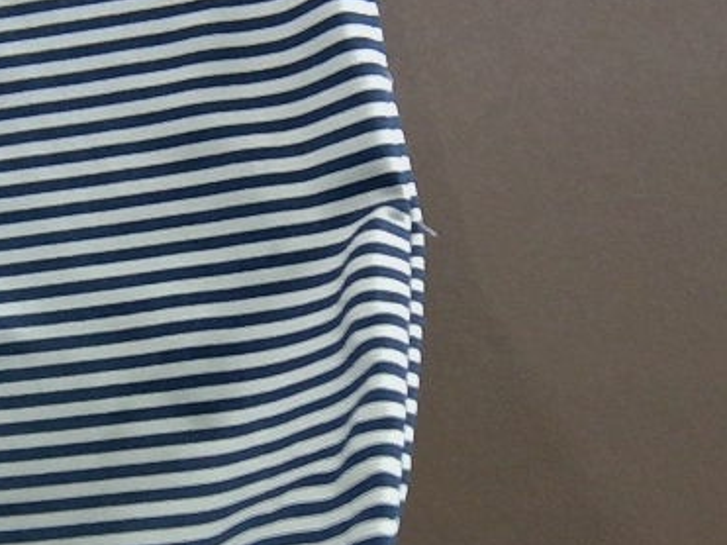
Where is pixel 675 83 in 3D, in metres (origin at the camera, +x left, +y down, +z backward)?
(-0.072, -0.044, -0.220)

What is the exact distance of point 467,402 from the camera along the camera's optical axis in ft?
0.69

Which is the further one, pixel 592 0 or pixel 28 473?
pixel 592 0

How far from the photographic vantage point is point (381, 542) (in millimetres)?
180

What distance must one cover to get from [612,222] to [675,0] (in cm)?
5.4

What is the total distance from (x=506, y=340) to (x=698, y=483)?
5.3 cm

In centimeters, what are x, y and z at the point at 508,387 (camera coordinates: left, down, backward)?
(-3.3, 2.7, -21.1)

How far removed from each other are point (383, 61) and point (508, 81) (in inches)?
1.19

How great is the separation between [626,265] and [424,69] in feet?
0.22

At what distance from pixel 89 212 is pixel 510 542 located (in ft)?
0.41

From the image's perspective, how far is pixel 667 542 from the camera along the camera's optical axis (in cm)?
20.7

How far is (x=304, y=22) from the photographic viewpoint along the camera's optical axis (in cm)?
21.7

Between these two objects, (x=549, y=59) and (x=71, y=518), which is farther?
(x=549, y=59)

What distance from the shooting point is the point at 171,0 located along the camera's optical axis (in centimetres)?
22.0

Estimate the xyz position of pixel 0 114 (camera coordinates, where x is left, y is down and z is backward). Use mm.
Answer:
(87, -38, -215)

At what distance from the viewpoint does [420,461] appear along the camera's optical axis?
0.683 feet

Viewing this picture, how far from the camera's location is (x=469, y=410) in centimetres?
21.0

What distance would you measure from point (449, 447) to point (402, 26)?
100mm

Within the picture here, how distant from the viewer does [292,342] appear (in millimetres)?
205

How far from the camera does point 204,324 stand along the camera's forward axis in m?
0.21
